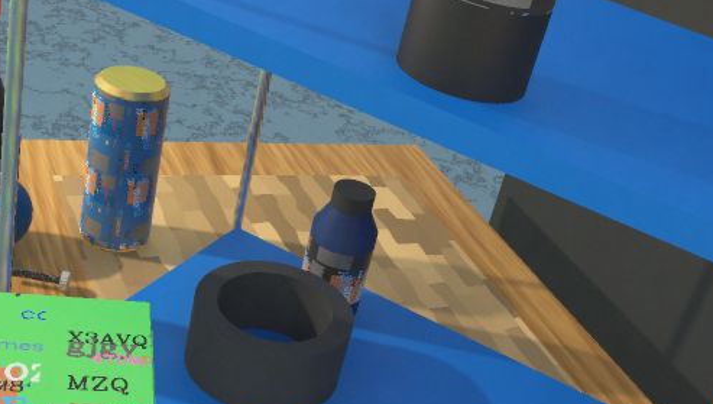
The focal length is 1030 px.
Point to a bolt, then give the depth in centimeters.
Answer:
(45,278), 72.6 centimeters

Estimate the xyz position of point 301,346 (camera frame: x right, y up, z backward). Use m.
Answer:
(-0.034, -0.089, -0.632)

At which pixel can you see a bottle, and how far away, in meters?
[343,239], 0.712 meters

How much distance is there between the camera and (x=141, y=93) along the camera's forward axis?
72.6 cm

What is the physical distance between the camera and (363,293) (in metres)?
0.79

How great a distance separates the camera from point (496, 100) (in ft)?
1.44

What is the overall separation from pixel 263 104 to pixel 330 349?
8.78 inches

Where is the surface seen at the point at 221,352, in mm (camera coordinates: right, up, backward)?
(-82, -92, -627)

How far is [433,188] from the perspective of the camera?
3.299 feet

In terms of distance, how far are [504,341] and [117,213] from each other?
0.31 meters

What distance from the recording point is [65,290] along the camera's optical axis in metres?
0.73

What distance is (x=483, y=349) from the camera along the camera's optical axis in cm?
75.8

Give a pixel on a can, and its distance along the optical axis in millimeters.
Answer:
[123,158], 745 millimeters

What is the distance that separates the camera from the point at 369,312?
0.77 m

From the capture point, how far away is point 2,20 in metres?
2.66
